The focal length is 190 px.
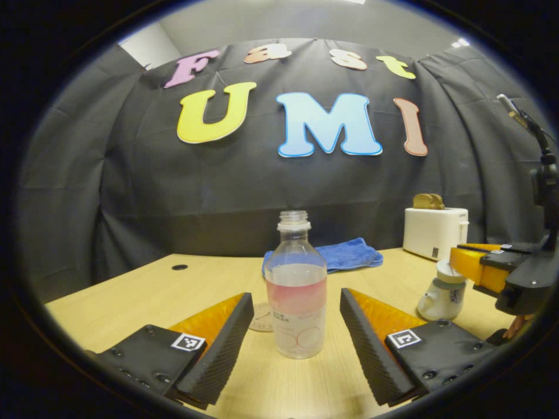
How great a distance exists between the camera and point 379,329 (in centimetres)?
7.5

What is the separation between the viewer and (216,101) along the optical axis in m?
0.640

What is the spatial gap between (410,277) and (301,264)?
1.278ft

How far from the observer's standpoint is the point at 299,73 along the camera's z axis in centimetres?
61.5

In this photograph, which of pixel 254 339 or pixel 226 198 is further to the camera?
pixel 226 198

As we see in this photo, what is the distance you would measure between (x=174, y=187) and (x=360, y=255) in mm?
721

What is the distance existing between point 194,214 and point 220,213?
11.1 centimetres

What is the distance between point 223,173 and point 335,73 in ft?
2.349

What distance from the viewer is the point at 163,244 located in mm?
680

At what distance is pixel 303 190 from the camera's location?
621mm

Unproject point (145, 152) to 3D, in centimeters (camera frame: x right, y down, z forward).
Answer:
(-61.8, -29.4, 65.2)

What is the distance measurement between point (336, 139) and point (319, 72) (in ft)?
1.397

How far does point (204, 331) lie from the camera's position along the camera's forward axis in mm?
82

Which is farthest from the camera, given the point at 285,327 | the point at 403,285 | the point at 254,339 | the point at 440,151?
the point at 440,151

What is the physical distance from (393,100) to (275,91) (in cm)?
53.4

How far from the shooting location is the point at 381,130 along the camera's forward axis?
0.596 metres

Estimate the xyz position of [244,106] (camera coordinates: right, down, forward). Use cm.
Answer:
(-14.5, -46.9, 63.1)

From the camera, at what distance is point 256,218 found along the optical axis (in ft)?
2.104

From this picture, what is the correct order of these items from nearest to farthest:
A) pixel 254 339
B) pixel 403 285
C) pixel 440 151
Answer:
pixel 254 339 → pixel 403 285 → pixel 440 151

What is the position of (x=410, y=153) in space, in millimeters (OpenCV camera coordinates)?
(534, -264, 594)

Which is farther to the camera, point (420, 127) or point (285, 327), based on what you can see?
point (420, 127)

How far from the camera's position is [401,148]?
59.5 cm
